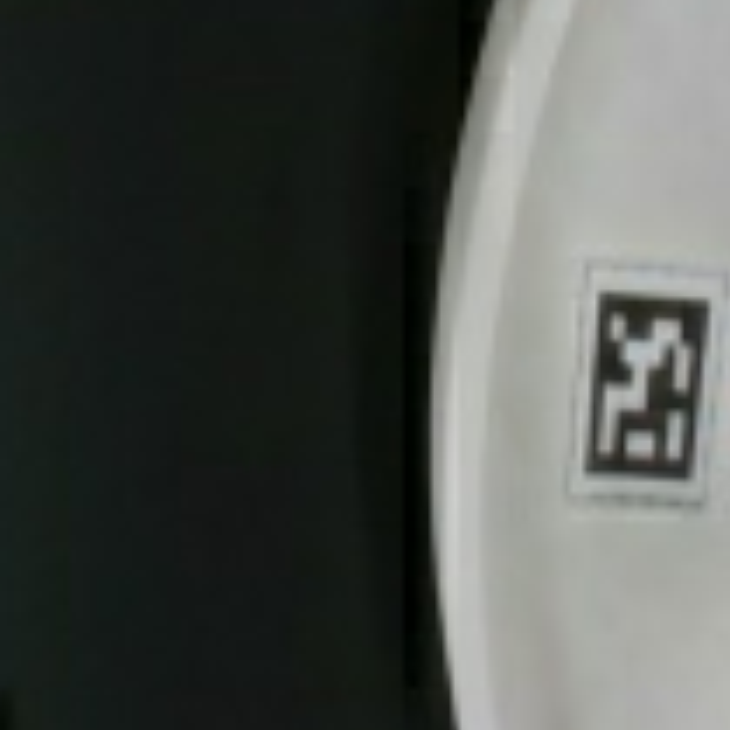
point <330, 52> depth value: 18.2 centimetres
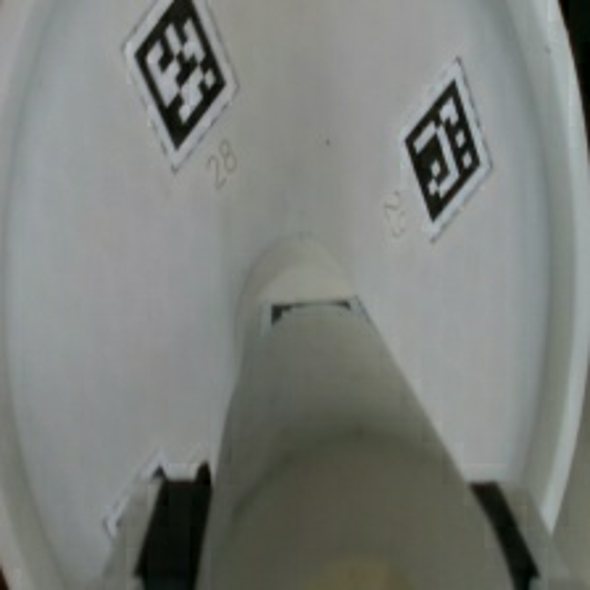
point <185, 459> depth value: 14.6 centimetres
